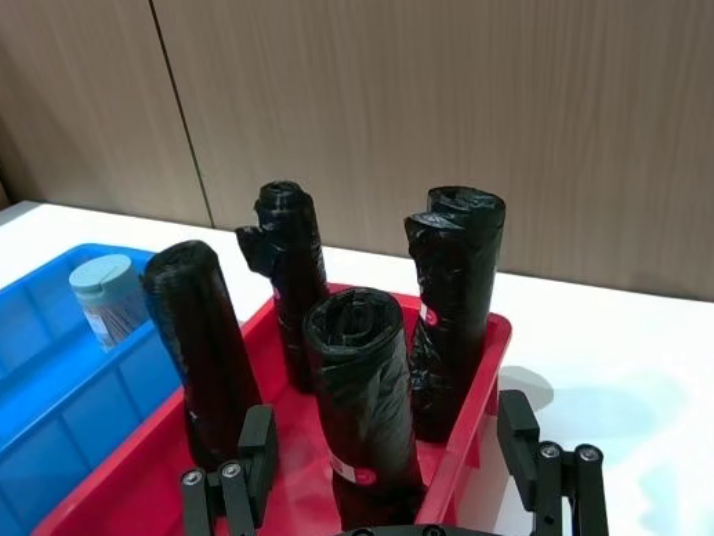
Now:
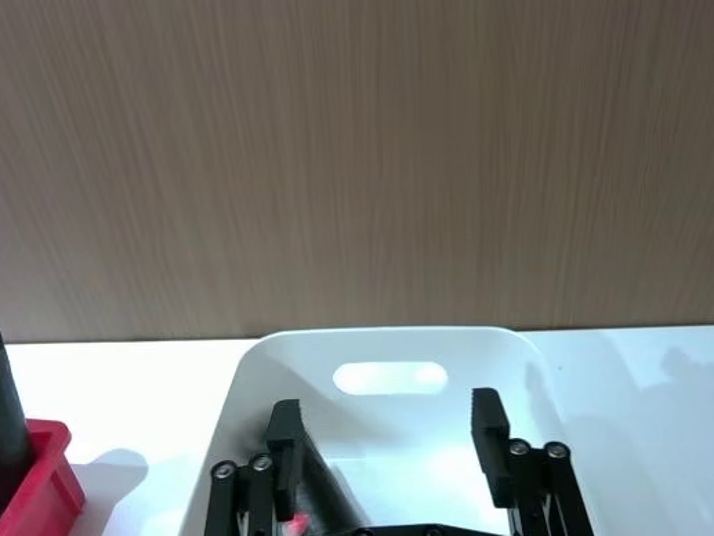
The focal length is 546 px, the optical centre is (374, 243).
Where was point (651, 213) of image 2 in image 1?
out of view
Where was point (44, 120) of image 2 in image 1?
[505, 27]
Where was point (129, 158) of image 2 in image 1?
[578, 71]
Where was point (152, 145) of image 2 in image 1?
[610, 58]
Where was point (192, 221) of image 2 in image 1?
[622, 149]
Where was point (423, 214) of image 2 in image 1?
out of view
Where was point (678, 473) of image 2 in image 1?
out of view
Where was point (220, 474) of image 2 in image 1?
on the gripper
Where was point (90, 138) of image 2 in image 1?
[544, 48]
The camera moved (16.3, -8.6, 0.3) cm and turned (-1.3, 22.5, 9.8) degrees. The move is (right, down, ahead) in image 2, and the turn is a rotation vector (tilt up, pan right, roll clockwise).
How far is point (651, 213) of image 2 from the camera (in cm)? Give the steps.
Same point in image 1: out of view, so can't triangulate
Depth ≈ 47.4 cm
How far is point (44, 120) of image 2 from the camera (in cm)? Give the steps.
Same point in image 1: (505, 27)
Lens distortion: small
Corrected for the turn = (505, 27) rotated by (1.3, -22.5, -9.8) degrees = (248, 12)
Disparity in x = 248 − 44 = 204 px
Pixels from centre = 248 − 374 = -126 px
Depth = (focal length × move right − pixels from centre × move ahead) / disparity = (546 × 16.3 − (-126) × 0.3) / 204 = (8899.8 − (-37.8)) / 204 = 8937.6 / 204 = 43.8 cm
